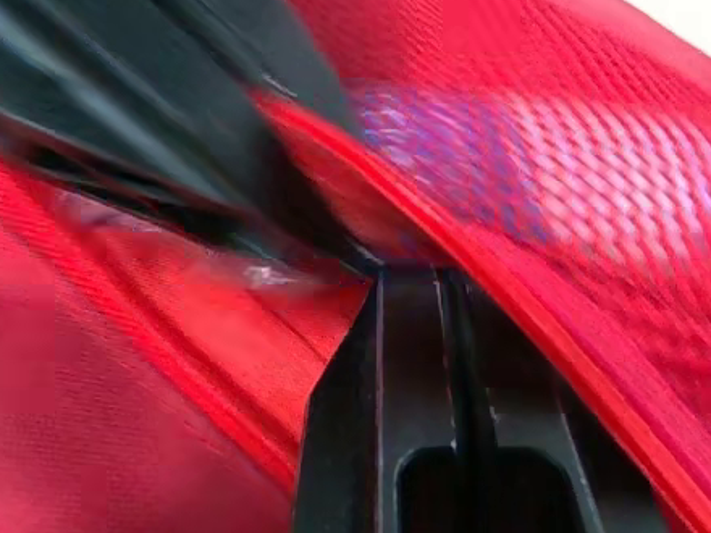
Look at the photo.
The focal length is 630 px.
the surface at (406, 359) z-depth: 6.5 cm.
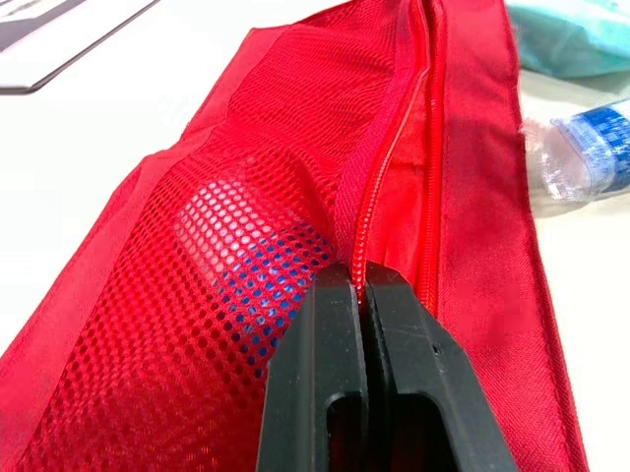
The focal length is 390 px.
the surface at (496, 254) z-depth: 13.5 cm.
